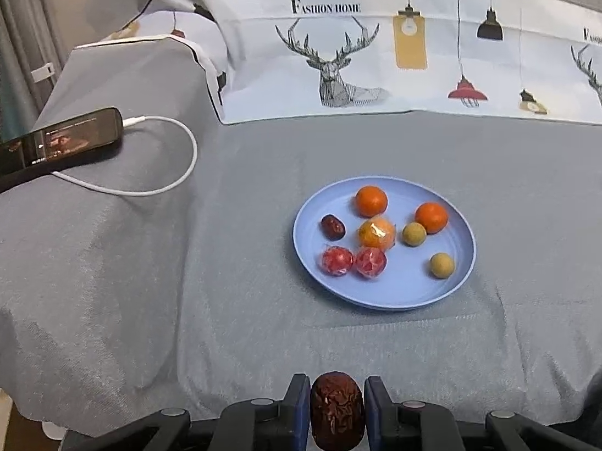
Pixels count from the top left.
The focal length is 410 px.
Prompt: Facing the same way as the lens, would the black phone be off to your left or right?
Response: Left.

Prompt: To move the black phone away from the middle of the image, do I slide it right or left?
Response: Left.

